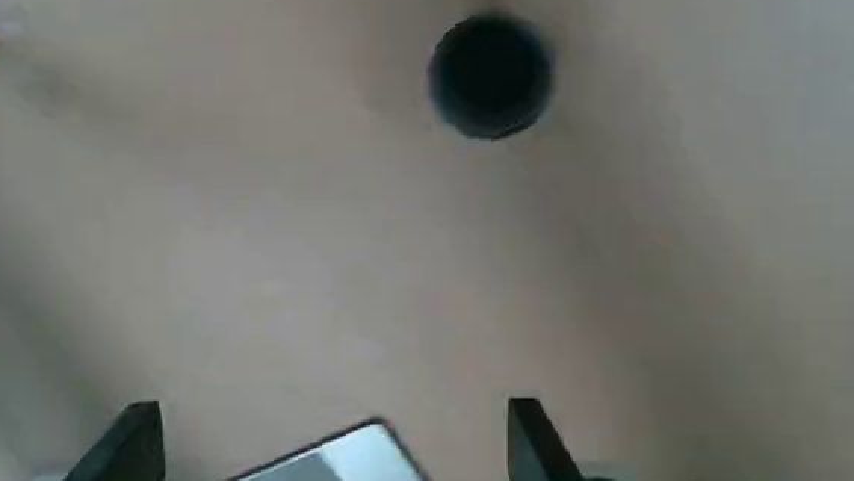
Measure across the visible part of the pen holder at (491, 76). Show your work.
True size ≈ 9.2 cm
Edges: (428, 75), (552, 75)
Size in the image = 552 - 428 = 124 px
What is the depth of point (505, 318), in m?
0.574
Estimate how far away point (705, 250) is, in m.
0.515
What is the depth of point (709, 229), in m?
0.509
